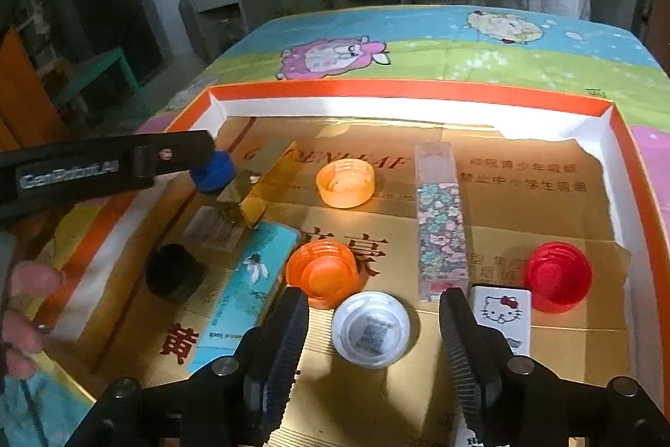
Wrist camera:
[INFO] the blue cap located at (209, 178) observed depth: 20.7 centimeters
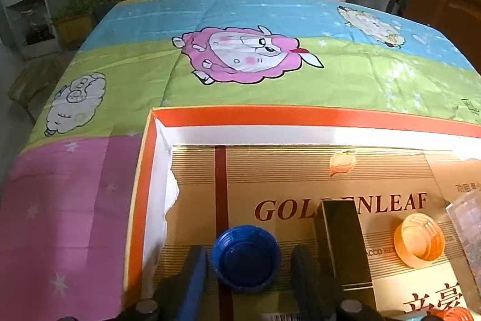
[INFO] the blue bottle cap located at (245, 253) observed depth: 12.6 centimeters
